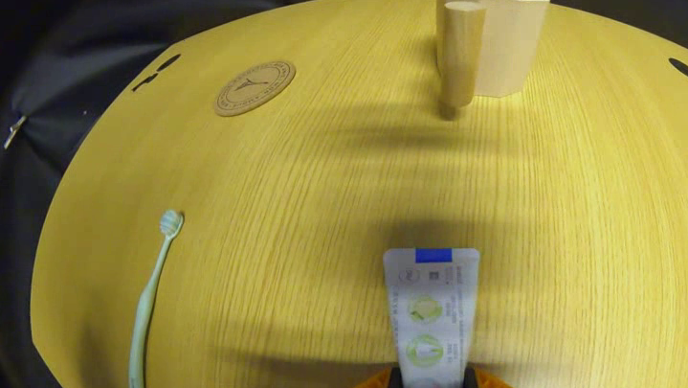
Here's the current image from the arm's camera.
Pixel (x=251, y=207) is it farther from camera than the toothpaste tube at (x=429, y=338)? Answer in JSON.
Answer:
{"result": true}
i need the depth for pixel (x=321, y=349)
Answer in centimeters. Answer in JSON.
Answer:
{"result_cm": 14.2}
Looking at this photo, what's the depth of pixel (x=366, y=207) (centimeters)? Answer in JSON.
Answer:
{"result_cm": 18.1}
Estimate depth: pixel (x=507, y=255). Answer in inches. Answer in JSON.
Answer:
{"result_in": 5.6}
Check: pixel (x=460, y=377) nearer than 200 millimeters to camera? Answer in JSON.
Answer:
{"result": true}
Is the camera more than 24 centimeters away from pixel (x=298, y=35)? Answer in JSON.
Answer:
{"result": true}
